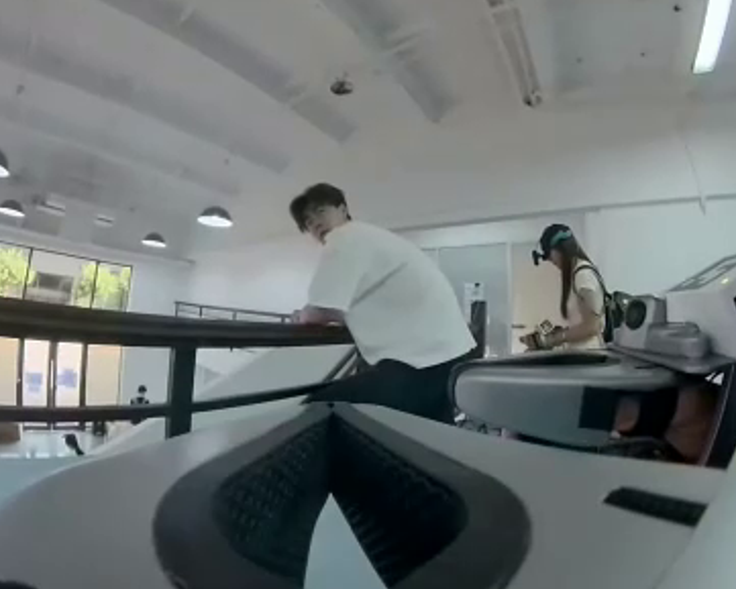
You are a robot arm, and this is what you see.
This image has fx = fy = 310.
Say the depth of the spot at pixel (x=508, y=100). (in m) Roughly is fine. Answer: 2.98 meters.
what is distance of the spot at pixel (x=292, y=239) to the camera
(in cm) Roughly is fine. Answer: 450 centimeters.
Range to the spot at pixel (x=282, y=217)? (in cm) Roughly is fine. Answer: 462 centimeters.
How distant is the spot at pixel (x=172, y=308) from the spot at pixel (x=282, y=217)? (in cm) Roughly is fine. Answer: 314 centimeters.
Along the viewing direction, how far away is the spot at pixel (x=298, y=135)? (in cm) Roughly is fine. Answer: 392 centimeters.
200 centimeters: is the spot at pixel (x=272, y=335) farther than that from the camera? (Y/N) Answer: N.
